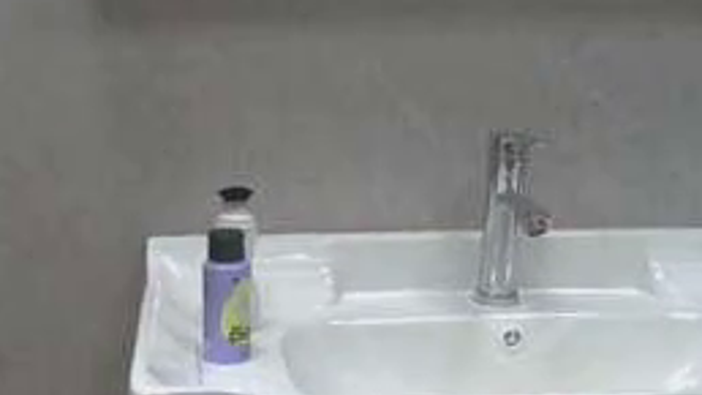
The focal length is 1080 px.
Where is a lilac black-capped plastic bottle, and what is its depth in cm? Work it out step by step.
Location: (224, 265)
Edge pixels: (227, 230), (227, 363)
Apparent span = 363 − 230 = 133 px
Actual span ≈ 11.3 cm
Depth = focal length × actual span ÷ apparent span = 1080 × 11.3 ÷ 133 = 91.8 cm
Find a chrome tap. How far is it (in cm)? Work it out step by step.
Location: (515, 216)
Edge pixels: (508, 303), (525, 133)
Apparent span = √((525 − 508)² + (303 − 133)²) = 171 px
Actual span ≈ 17.6 cm
Depth = focal length × actual span ÷ apparent span = 1080 × 17.6 ÷ 171 = 111.2 cm
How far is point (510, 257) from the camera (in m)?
1.091
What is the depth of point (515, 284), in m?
1.103
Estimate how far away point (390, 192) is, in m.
1.125
